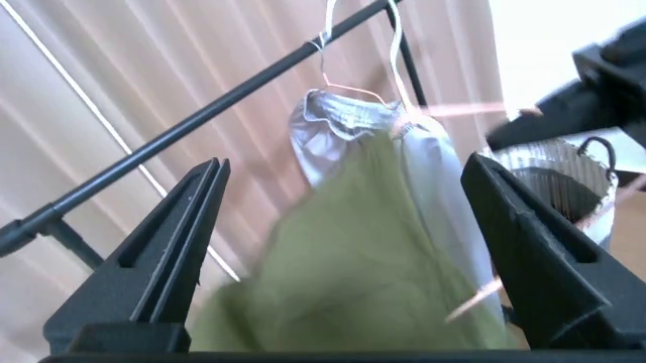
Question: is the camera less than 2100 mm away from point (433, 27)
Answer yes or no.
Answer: yes

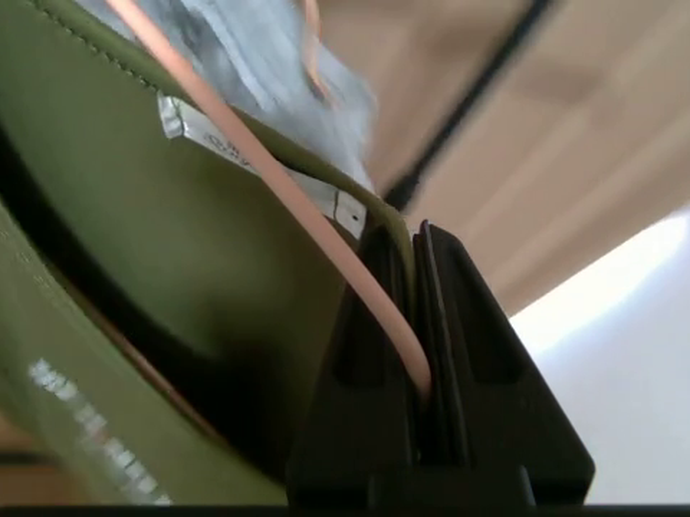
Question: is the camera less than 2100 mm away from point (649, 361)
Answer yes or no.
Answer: yes

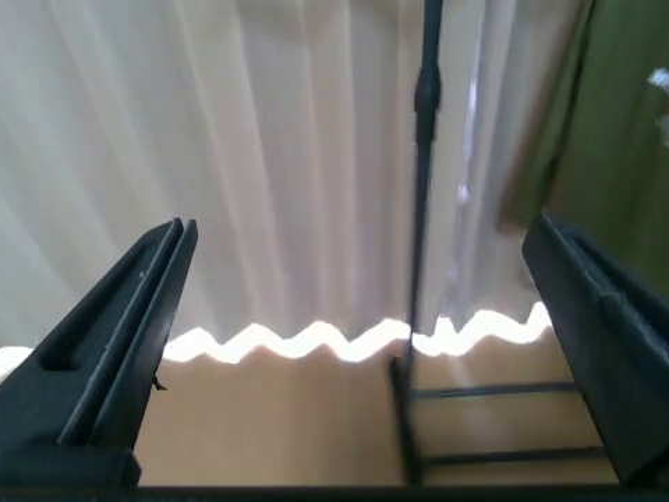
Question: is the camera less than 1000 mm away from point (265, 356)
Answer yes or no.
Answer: no

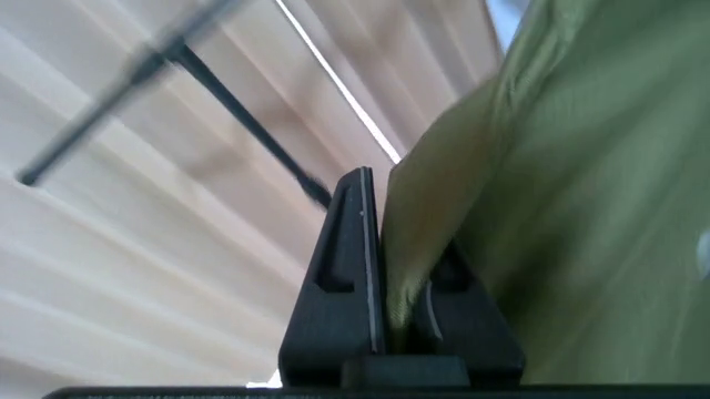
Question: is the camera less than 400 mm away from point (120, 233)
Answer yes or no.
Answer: no

